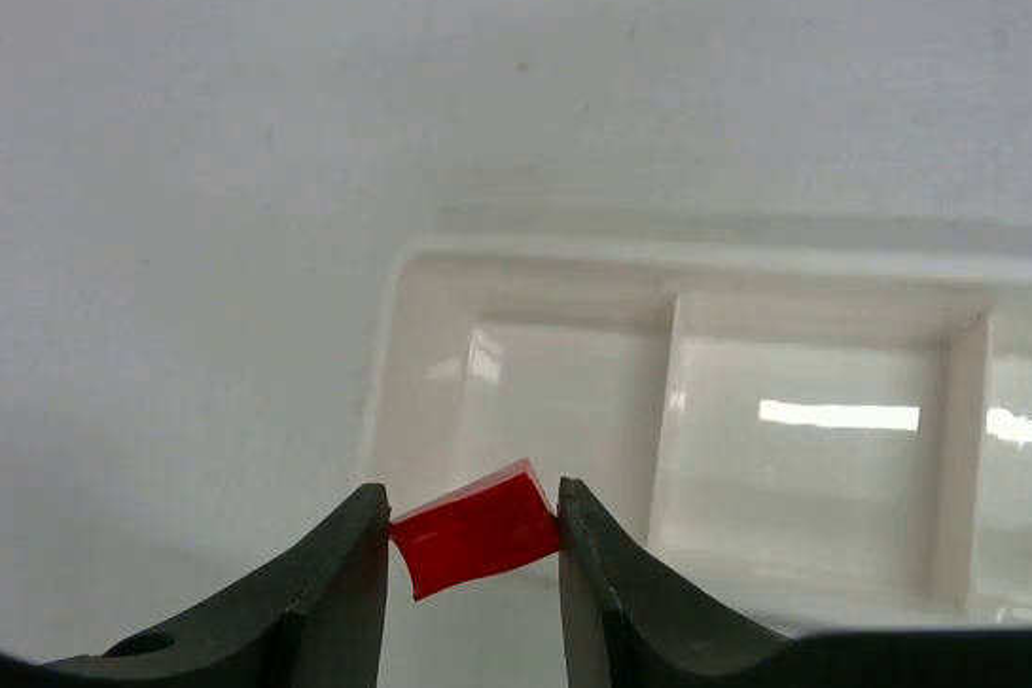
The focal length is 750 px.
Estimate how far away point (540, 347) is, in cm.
28.0
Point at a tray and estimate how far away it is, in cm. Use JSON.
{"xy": [688, 260], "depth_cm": 21.1}
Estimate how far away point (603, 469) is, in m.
0.268
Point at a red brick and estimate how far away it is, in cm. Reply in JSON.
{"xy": [470, 533], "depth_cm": 14.6}
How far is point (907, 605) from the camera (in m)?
0.236
